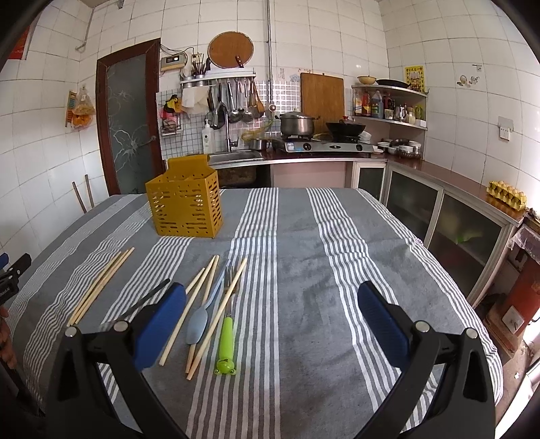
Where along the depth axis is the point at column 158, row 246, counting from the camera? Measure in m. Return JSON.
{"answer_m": 0.402}
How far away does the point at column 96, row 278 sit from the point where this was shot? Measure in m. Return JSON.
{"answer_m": 0.291}
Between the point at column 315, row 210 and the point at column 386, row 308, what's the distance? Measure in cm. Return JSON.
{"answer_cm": 46.6}
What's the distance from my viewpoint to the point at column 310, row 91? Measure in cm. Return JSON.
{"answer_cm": 154.8}
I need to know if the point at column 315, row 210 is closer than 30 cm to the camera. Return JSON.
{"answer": false}
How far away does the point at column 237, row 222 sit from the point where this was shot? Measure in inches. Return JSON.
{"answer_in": 19.5}
